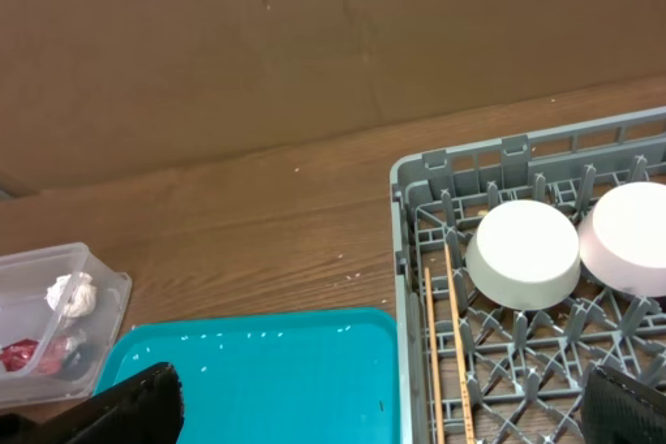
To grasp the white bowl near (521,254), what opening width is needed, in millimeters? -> 108
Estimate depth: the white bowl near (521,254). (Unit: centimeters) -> 41
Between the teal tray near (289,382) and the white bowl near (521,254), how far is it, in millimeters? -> 303
